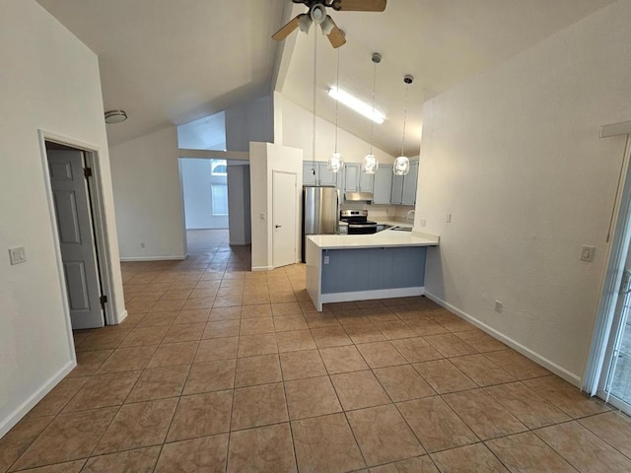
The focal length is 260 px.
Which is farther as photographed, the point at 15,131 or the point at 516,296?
the point at 516,296

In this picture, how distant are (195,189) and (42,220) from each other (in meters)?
9.32

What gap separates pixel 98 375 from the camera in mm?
2150

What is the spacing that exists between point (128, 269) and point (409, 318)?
507cm

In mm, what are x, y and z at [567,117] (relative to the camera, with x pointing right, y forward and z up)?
(2021, 2092, 953)

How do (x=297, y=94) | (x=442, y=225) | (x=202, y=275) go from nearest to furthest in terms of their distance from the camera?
1. (x=442, y=225)
2. (x=202, y=275)
3. (x=297, y=94)

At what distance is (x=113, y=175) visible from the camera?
5.19 meters

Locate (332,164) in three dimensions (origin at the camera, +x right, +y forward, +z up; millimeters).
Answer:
(261, 3951, 1098)

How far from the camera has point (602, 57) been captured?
1859 millimetres

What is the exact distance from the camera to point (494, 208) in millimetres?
2742

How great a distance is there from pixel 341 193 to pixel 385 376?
4.69 m

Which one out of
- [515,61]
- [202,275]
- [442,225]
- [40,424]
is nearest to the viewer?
[40,424]

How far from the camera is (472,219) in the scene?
301 centimetres

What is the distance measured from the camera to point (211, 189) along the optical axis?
10.8m

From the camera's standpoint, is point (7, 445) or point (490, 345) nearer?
point (7, 445)

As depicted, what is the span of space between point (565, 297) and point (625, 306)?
328 mm

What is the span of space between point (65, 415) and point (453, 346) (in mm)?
3208

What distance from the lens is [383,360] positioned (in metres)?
2.41

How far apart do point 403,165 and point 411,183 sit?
258cm

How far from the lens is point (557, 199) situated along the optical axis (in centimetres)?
218

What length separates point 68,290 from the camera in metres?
2.78

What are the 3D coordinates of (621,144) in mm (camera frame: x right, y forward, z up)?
(2115, 1802, 637)

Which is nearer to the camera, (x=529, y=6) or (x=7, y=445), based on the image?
(x=7, y=445)
